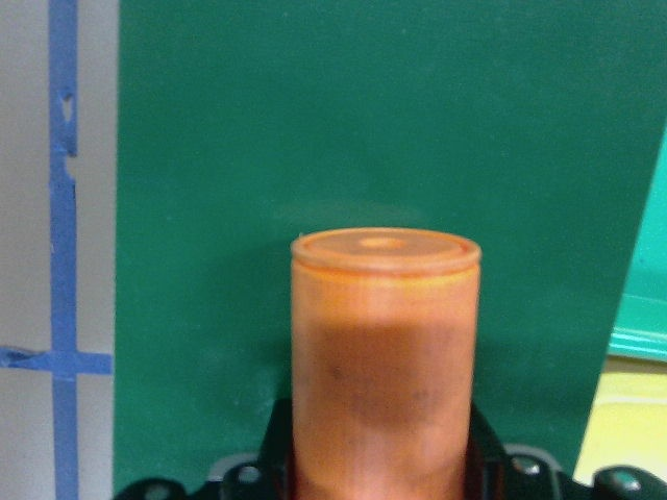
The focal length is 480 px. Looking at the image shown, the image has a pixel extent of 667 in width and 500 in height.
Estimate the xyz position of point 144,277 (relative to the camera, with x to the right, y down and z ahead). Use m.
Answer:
(-0.058, 0.008, 0.148)

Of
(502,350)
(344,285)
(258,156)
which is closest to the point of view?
(344,285)

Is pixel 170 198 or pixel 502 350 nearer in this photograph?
pixel 170 198

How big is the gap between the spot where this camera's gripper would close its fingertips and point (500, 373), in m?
0.05

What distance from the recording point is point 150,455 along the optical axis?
165 millimetres

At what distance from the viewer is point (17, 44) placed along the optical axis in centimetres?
18.4

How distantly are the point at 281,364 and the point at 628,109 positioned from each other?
134 millimetres

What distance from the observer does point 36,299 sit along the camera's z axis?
0.21 m

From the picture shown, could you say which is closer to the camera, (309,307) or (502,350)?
(309,307)

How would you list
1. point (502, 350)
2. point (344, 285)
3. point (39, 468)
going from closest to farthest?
point (344, 285) → point (502, 350) → point (39, 468)

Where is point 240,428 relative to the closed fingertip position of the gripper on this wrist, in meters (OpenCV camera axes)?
(-0.044, 0.003, 0.005)

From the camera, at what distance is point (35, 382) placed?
0.21 metres

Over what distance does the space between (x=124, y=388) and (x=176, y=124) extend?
8.6cm

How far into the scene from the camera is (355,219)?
0.486 ft

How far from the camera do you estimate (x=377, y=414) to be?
0.382 feet

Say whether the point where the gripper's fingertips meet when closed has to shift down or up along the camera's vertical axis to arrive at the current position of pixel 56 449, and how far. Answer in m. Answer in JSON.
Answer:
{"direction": "down", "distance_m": 0.035}

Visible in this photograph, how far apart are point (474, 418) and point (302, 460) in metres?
0.05

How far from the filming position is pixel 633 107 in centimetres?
14.6

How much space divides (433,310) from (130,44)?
0.11m

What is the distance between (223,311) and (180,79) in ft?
0.23

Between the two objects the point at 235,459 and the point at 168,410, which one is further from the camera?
the point at 168,410

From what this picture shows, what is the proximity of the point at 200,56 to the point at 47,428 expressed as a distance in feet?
0.61

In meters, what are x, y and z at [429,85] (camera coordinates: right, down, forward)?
(0.027, -0.048, 0.140)

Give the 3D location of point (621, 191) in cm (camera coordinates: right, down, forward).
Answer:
(9.1, -1.9, 15.3)

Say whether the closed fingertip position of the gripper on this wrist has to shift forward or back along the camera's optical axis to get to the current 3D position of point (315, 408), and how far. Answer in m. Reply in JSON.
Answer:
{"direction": "back", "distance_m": 0.038}

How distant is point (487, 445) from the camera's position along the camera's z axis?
0.12m

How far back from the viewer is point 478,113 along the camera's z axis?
14.3 centimetres
